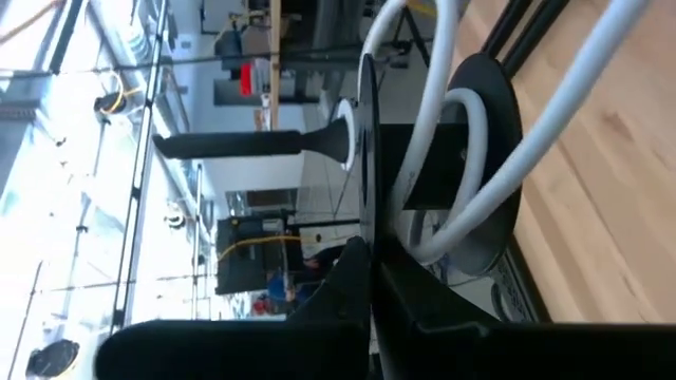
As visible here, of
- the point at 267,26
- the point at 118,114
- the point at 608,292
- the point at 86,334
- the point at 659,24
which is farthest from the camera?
the point at 118,114

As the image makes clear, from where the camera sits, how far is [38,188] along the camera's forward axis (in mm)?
3161

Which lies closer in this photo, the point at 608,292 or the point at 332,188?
the point at 608,292

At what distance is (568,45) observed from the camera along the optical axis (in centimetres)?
41.4

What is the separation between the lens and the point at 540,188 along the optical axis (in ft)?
1.546

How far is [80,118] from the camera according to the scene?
377.4 cm

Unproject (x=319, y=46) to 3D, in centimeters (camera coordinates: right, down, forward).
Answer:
(-14.4, -99.7, 231.9)

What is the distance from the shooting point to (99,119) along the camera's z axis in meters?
3.894

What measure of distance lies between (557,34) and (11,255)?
3.899 m

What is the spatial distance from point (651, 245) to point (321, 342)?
0.439m

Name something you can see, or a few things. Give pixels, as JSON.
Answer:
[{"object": "white cord", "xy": [517, 170]}]

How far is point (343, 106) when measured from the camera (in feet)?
6.276

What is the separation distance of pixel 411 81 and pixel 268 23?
1056 mm

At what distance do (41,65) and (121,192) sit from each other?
1458 millimetres

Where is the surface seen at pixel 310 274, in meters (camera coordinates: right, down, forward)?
(-0.256, 0.681, 2.855)

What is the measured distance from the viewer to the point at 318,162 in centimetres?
540.1

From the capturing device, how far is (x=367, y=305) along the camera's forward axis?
0.063 meters

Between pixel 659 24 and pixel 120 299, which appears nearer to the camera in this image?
pixel 659 24
